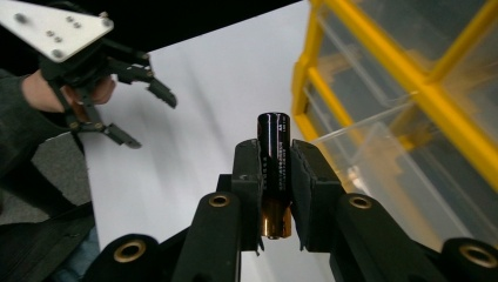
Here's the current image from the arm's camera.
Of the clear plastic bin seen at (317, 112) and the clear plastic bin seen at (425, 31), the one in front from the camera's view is the clear plastic bin seen at (425, 31).
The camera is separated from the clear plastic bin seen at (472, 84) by 0.14 meters.
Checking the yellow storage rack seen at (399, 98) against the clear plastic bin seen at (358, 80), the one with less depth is the yellow storage rack.
